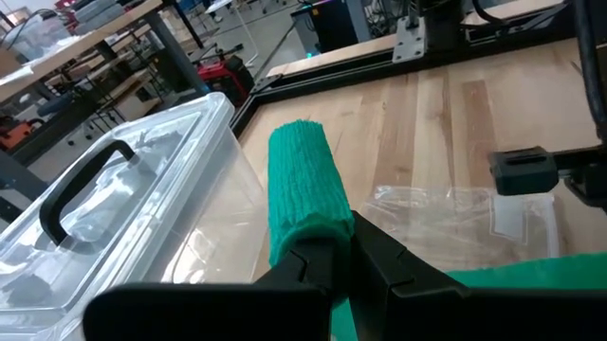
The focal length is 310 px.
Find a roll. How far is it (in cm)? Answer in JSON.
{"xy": [302, 185], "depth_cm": 9.8}
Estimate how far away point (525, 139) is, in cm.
32.4
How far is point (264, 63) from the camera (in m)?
3.164
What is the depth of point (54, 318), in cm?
18.4
